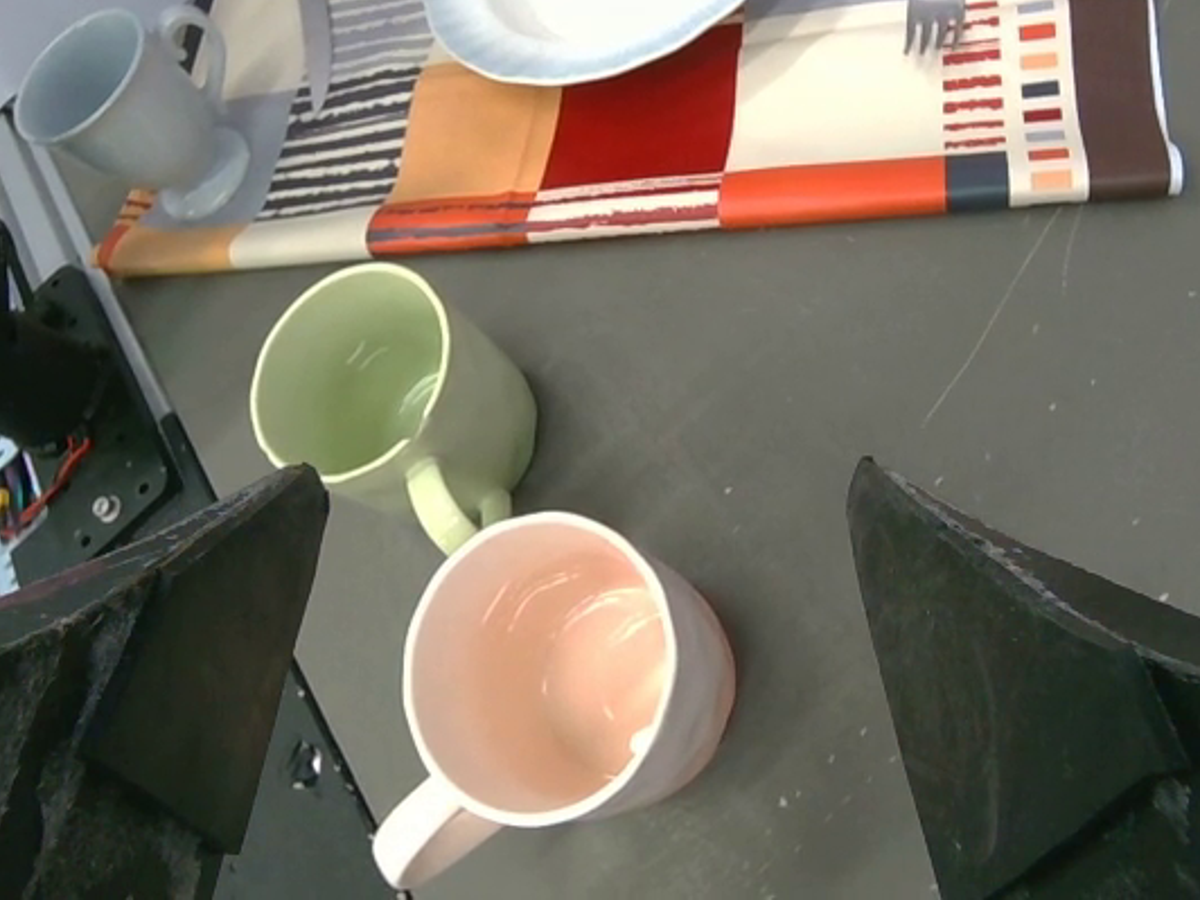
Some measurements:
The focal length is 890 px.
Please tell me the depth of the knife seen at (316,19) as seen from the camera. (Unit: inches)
21.8 in
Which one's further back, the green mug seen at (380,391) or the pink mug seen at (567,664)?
the green mug
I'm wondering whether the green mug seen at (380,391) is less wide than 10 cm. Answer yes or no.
yes
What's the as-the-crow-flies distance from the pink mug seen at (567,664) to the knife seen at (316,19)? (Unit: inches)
17.0 in
